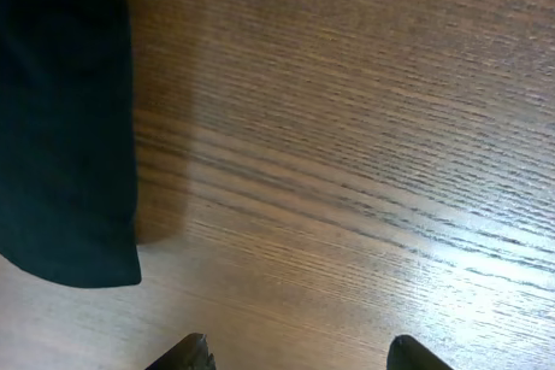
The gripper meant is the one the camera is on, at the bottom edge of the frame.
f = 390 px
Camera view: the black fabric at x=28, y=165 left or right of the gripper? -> Measured against the claw, the black fabric at x=28, y=165 lies left.
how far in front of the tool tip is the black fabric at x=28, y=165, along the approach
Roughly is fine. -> The black fabric at x=28, y=165 lies ahead of the gripper tips, along the gripper axis, by 0.10 metres.
